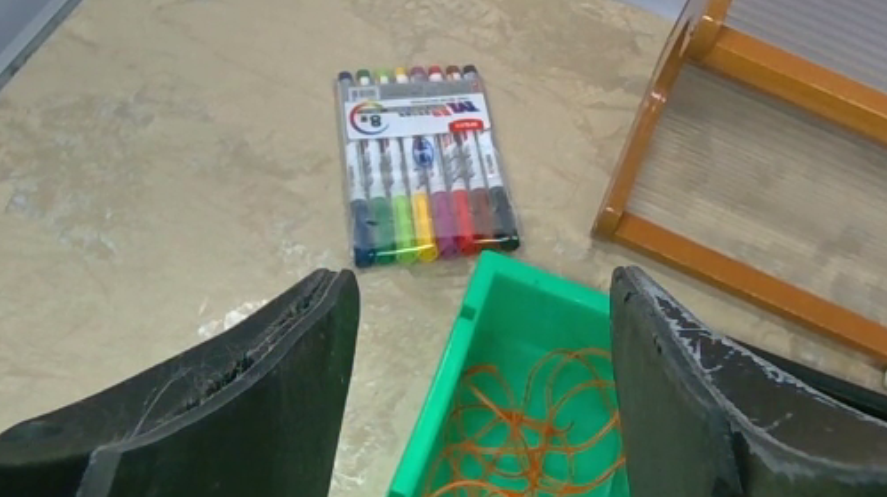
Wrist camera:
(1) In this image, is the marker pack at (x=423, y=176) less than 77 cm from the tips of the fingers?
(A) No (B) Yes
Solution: (B) Yes
